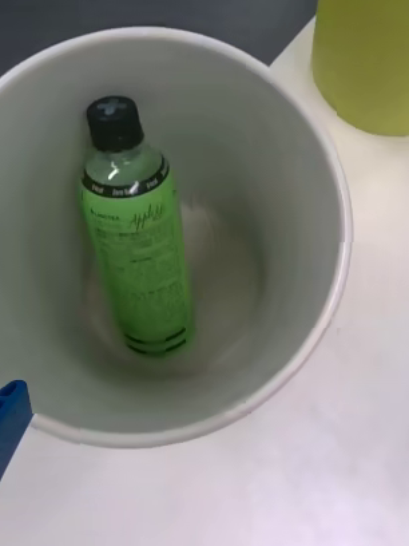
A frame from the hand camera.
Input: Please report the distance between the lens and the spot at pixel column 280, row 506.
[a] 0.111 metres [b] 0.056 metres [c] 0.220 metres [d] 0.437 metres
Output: [d] 0.437 metres
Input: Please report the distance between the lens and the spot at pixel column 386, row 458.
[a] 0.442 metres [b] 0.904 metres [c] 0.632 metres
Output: [a] 0.442 metres
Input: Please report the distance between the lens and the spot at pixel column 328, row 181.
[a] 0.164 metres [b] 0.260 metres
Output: [b] 0.260 metres
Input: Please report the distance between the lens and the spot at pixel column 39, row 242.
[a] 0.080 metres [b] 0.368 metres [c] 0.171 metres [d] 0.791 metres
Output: [b] 0.368 metres
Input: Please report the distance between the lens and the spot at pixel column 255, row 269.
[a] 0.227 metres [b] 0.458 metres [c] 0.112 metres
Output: [b] 0.458 metres
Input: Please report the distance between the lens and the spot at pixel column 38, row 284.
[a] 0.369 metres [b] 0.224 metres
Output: [a] 0.369 metres
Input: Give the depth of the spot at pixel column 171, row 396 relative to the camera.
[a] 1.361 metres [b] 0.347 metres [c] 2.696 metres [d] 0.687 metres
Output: [b] 0.347 metres
